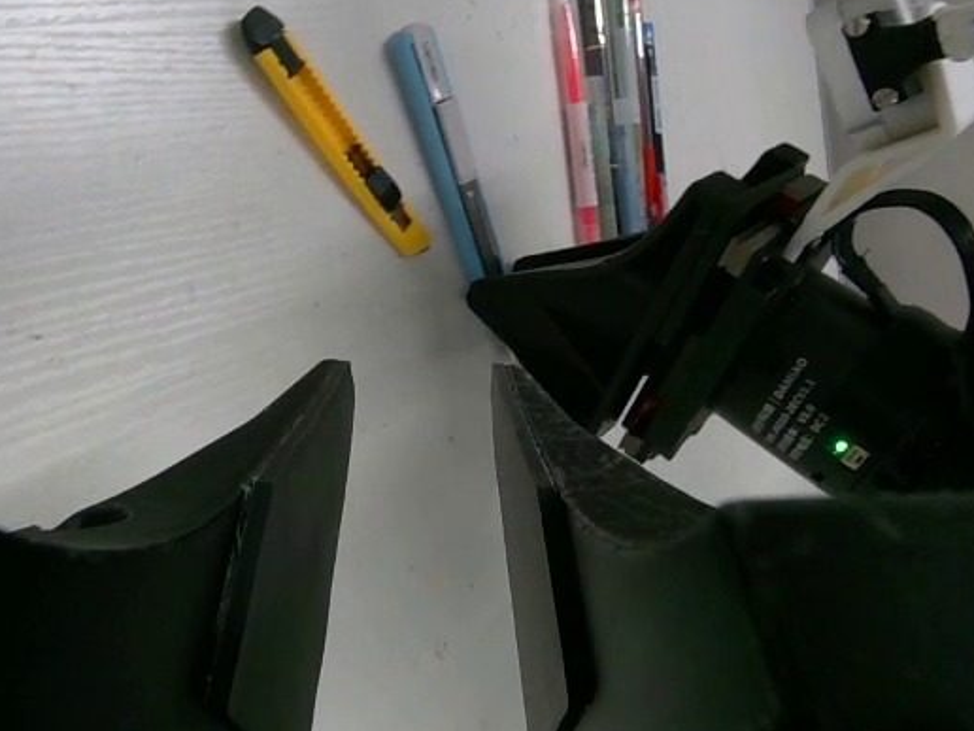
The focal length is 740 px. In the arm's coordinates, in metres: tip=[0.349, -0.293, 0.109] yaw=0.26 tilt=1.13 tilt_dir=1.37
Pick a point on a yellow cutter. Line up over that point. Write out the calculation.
Yellow cutter: at (274, 48)
Where the gripper would land: (200, 364)
Offset right in the picture ≈ 0.016 m
Offset up in the picture ≈ 0.098 m
Picture right, in the arm's axes = (cos(yaw), sin(yaw)) = (cos(0.26), sin(0.26)) = (0.966, 0.257)
Picture up, in the arm's axes = (-sin(yaw), cos(yaw)) = (-0.257, 0.966)
Move = offset right · picture right + offset up · picture up = 0.016 · (0.966, 0.257) + 0.098 · (-0.257, 0.966) = (-0.010, 0.099) m
Target = tip + move = (0.349, -0.293) + (-0.010, 0.099) = (0.339, -0.194) m
Distance to move = √((-0.010)² + 0.099²) = 0.100 m
Already lined up (within 0.02 m)? 0.100 ≥ 0.02, so no
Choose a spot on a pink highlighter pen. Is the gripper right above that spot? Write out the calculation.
Pink highlighter pen: at (584, 195)
Where the gripper would land: (200, 364)
Offset right in the picture ≈ 0.184 m
Offset up in the picture ≈ 0.073 m
Picture right, in the arm's axes = (cos(yaw), sin(yaw)) = (cos(0.26), sin(0.26)) = (0.966, 0.257)
Picture up, in the arm's axes = (-sin(yaw), cos(yaw)) = (-0.257, 0.966)
Move = offset right · picture right + offset up · picture up = 0.184 · (0.966, 0.257) + 0.073 · (-0.257, 0.966) = (0.159, 0.118) m
Target = tip + move = (0.349, -0.293) + (0.159, 0.118) = (0.508, -0.175) m
Distance to move = √(0.159² + 0.118²) = 0.198 m
Lined up (within 0.02 m)? 0.198 ≥ 0.02, so no
